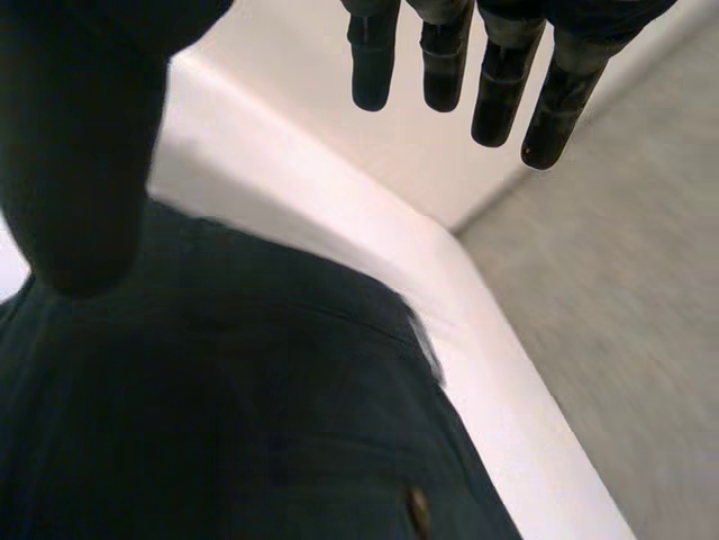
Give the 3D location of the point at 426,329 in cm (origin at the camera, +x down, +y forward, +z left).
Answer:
(6.7, 47.7, -7.6)

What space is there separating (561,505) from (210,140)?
1.634 feet

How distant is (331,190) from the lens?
22.05 inches

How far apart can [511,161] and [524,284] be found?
9.07 inches

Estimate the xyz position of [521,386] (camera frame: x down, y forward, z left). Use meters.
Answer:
(0.159, 0.586, -0.221)

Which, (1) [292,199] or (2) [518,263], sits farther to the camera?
(2) [518,263]

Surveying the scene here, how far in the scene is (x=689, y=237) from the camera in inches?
23.39

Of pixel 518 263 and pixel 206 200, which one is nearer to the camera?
pixel 206 200

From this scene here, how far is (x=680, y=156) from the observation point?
644 millimetres

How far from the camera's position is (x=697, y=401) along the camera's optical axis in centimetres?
52.3

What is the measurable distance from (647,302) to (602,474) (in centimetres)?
23.6

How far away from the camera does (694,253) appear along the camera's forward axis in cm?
58.3

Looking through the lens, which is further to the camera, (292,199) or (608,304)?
(608,304)

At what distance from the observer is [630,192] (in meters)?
0.68

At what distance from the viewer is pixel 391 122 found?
2.265 ft

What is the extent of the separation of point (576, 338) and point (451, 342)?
0.27 metres

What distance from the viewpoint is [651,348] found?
1.898ft

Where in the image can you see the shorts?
(226, 428)

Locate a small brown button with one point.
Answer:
(418, 512)
